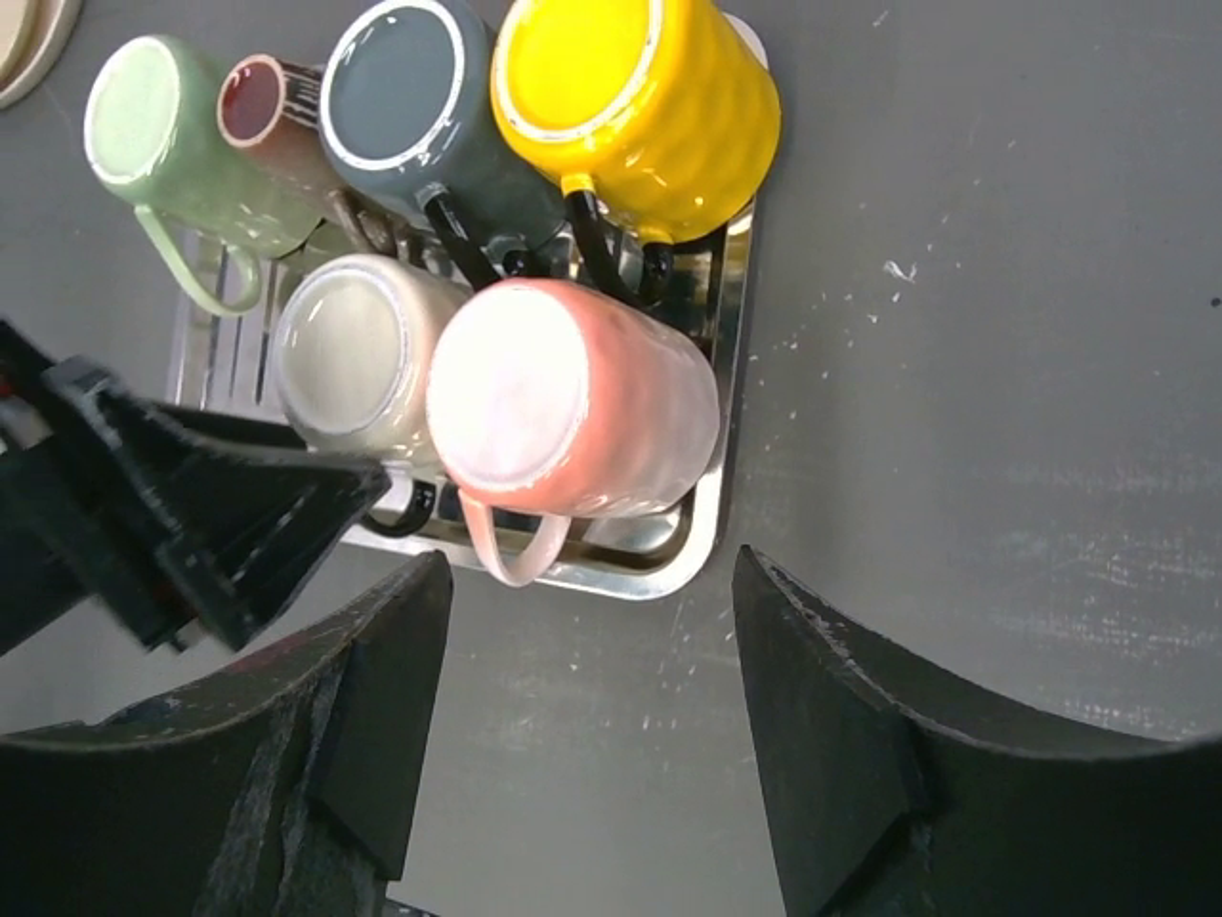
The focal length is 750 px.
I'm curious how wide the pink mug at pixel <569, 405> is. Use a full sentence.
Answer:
The pink mug at pixel <569, 405> has a width of 107 mm.
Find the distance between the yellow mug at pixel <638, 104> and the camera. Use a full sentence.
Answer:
The yellow mug at pixel <638, 104> is at a depth of 245 mm.
